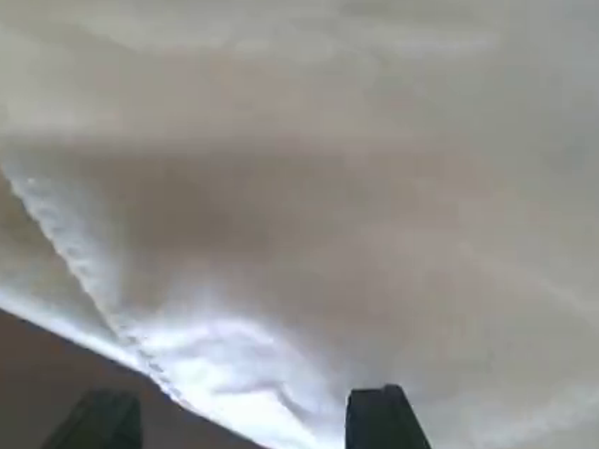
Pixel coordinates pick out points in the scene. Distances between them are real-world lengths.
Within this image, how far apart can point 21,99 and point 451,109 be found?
13.5 centimetres

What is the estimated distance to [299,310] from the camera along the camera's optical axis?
0.184 metres

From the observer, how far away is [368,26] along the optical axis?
0.171 meters

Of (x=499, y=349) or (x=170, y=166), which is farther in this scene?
(x=499, y=349)

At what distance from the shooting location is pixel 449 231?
0.645 ft

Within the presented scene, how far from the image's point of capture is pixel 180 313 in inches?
6.99

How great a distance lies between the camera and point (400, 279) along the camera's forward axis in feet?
0.636

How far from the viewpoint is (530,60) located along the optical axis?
18.3cm

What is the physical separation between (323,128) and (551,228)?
0.094 m

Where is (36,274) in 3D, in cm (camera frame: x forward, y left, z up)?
(16.7, 8.2, -1.5)

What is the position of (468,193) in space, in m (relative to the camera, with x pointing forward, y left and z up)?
(0.194, -0.059, 0.011)

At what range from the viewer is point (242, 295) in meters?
0.180

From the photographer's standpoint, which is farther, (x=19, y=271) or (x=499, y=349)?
(x=499, y=349)

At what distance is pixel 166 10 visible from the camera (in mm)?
159

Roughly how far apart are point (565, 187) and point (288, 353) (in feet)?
0.379

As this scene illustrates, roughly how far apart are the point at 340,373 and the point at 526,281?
0.254 feet

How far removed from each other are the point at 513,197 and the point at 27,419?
18.7 centimetres

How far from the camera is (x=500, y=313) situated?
0.204 m

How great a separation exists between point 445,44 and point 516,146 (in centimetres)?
4.4

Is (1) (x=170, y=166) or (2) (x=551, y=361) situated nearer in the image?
(1) (x=170, y=166)

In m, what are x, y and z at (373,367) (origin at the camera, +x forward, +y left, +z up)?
(0.192, -0.026, -0.050)
